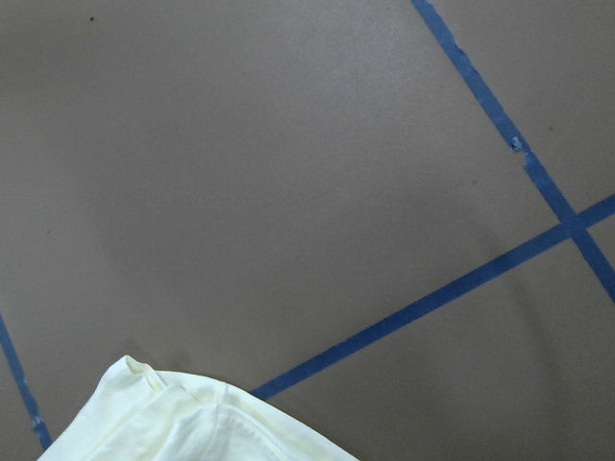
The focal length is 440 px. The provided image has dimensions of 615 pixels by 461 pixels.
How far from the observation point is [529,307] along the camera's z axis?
0.26 m

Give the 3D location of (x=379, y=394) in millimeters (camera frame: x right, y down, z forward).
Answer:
(44, 104, 279)

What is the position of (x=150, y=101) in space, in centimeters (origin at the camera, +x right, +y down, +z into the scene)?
(-12.0, -9.7, 33.7)

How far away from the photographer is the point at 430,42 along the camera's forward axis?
0.957 ft

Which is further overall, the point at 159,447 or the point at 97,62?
the point at 97,62

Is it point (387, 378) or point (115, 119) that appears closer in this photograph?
point (387, 378)

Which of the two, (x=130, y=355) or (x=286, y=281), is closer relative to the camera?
(x=286, y=281)

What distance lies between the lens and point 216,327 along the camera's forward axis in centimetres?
30.7

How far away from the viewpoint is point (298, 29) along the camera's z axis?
315mm

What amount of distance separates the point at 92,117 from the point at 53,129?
0.122 ft

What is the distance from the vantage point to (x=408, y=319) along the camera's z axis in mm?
279

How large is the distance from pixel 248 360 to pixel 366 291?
93mm

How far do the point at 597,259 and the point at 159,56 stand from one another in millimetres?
330

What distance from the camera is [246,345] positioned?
0.30 metres

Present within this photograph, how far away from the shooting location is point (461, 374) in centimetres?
26.9

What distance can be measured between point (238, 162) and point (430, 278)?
0.15m

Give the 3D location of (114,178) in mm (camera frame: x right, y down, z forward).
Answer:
(-147, -39, 338)

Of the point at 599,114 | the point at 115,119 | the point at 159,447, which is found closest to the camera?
the point at 599,114

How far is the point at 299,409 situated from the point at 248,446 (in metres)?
0.04

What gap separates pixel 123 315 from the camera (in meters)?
0.33

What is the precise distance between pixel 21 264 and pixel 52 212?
1.91 inches

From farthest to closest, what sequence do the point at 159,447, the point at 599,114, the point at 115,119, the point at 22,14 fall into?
the point at 22,14
the point at 115,119
the point at 159,447
the point at 599,114

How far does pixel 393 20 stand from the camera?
29.9 cm
